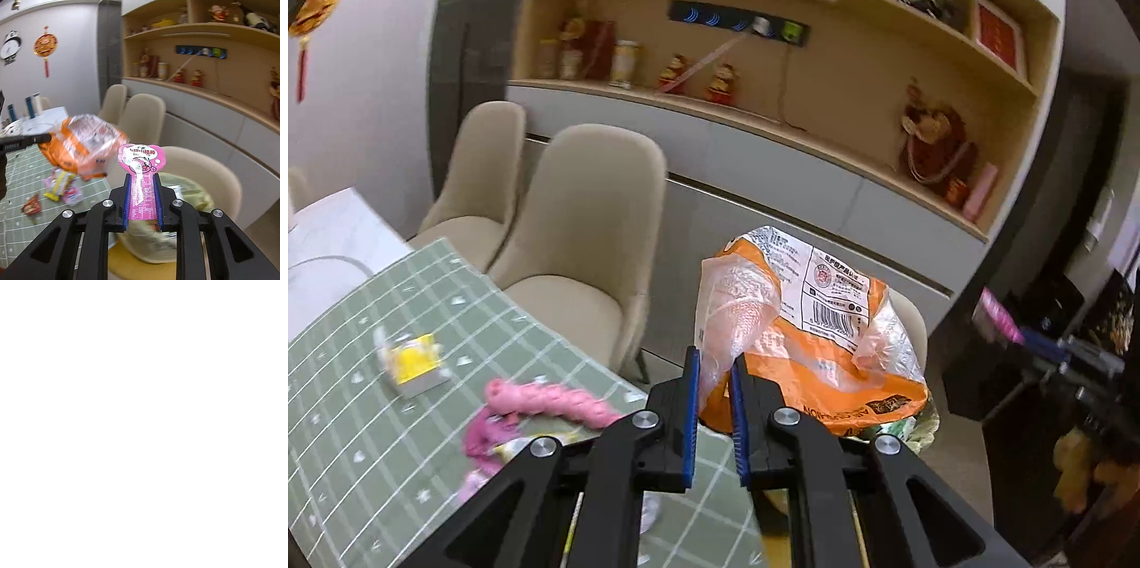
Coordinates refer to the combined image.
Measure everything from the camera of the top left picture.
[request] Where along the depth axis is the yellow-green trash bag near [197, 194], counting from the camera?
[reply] 320mm
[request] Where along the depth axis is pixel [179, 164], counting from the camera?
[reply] 373mm
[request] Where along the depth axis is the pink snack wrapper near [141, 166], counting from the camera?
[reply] 129mm
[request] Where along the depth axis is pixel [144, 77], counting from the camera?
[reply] 1286mm
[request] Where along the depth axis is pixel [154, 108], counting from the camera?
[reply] 870mm
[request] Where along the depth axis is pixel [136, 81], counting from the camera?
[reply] 1184mm
